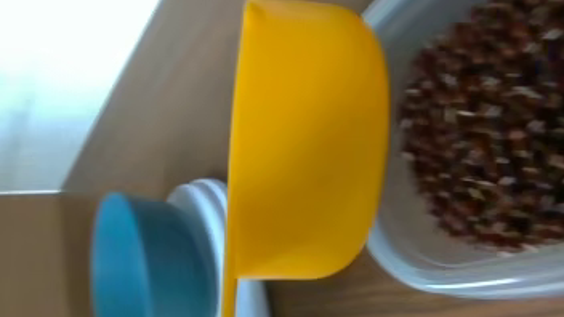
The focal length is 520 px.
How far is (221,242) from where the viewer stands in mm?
410

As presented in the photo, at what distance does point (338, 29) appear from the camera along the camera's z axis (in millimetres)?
115

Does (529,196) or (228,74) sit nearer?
(529,196)

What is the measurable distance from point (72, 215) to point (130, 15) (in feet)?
1.944

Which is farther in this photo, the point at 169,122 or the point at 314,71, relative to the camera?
the point at 169,122

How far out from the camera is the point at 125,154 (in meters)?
0.751

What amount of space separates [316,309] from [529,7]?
0.241 metres

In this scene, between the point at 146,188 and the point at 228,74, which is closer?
the point at 228,74

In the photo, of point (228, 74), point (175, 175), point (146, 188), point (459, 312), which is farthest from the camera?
point (146, 188)

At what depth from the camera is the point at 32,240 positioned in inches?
44.86

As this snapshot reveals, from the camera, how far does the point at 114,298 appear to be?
0.486 m

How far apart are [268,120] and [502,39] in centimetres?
12.8

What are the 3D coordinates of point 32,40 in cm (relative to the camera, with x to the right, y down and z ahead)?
(-32.8, -15.5, 66.2)

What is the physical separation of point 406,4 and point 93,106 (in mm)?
751

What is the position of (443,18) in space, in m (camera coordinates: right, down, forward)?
(0.062, -0.054, 0.210)

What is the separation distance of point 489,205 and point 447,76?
0.054 meters

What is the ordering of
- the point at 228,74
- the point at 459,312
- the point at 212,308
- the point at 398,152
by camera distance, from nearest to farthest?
1. the point at 398,152
2. the point at 459,312
3. the point at 212,308
4. the point at 228,74

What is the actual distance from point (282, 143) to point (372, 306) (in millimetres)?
236

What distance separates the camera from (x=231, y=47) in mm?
478

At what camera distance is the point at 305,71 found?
11.0 cm

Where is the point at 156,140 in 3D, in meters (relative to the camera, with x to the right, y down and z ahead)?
(-0.159, -0.023, 0.643)

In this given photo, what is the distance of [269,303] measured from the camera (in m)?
0.412

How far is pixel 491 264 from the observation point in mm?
167
